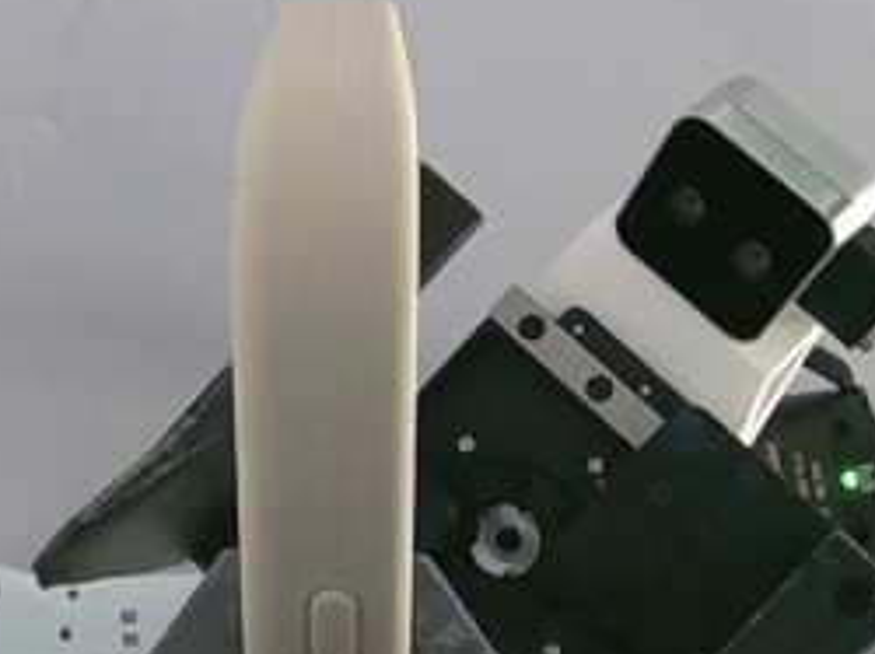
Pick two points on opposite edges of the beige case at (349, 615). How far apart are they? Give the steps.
Physical size ≈ 1.2 cm
Edge pixels: (246, 615), (411, 615)
Apparent size = 411 − 246 = 165 px
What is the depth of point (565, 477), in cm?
30.4
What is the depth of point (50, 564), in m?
0.235
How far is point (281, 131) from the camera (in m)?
0.092
